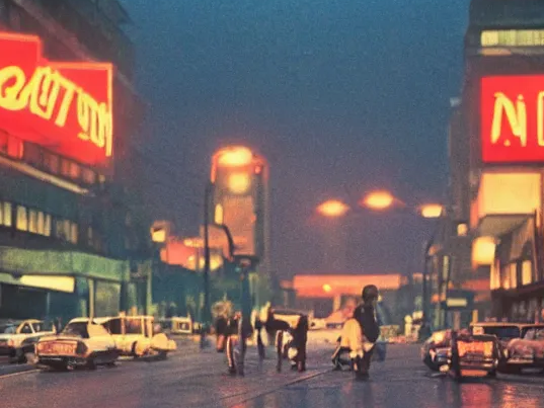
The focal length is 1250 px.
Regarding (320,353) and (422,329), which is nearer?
(320,353)

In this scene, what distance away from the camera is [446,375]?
33311 millimetres

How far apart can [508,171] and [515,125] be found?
11.1ft

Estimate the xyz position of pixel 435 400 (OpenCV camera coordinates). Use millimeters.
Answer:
(2903, 3499, 22343)

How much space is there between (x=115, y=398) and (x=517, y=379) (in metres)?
13.6

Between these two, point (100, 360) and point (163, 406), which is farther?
point (100, 360)

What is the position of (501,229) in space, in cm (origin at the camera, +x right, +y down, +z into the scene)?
(1453, 160, 7959)

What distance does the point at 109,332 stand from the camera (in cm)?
3866

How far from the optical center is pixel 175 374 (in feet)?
104

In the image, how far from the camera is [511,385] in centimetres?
2880

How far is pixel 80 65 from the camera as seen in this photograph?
7505cm

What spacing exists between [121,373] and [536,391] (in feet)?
37.6

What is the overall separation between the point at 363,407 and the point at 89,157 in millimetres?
55010

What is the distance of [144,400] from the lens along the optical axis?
21.5 meters

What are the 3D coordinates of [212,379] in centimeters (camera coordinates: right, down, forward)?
(-140, 409, 2921)

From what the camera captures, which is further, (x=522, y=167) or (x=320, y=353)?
(x=522, y=167)

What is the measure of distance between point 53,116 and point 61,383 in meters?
39.7

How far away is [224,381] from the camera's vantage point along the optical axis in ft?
92.5

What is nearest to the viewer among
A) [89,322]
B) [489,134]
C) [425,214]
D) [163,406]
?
[163,406]

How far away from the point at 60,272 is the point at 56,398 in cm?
5350

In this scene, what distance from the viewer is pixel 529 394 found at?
24.8m

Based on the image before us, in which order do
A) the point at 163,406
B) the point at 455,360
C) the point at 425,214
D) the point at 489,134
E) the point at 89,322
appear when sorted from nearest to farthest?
the point at 163,406 < the point at 455,360 < the point at 89,322 < the point at 425,214 < the point at 489,134

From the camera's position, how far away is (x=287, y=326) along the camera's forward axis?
123ft
